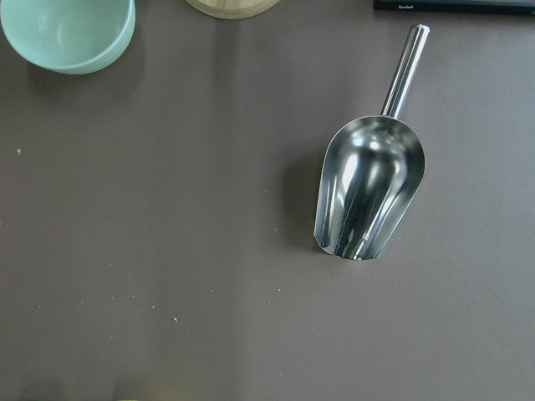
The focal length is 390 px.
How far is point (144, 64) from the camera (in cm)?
43.3
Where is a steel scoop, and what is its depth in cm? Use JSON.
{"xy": [368, 192], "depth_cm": 39.3}
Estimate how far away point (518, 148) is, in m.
0.408
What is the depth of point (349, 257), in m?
0.396
